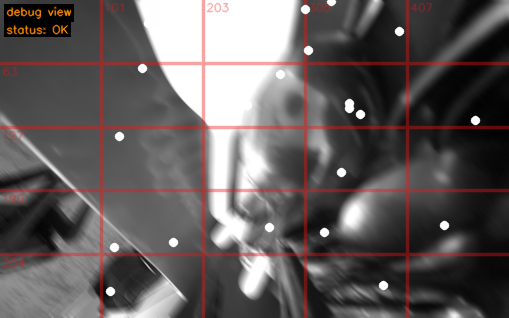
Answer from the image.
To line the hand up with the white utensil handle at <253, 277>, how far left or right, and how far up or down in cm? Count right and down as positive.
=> [+0.1, +2.8]
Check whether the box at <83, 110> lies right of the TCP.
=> No.
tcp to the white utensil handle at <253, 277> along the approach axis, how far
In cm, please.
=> 0.7
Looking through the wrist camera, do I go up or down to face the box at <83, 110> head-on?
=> up
